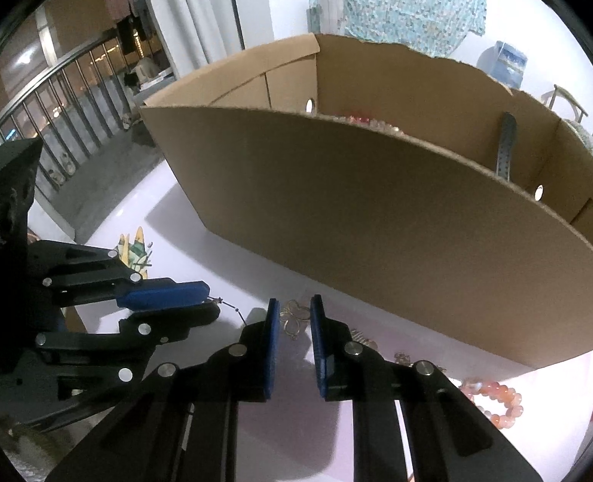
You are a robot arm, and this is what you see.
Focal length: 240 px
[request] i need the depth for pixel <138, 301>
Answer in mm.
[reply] Roughly 104 mm
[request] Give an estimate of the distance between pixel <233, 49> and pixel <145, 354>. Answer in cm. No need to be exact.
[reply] Roughly 183 cm
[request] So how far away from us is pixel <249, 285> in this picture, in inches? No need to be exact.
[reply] Roughly 6 in
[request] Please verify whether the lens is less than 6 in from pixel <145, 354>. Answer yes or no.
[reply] Yes
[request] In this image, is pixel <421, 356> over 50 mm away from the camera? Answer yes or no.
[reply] Yes
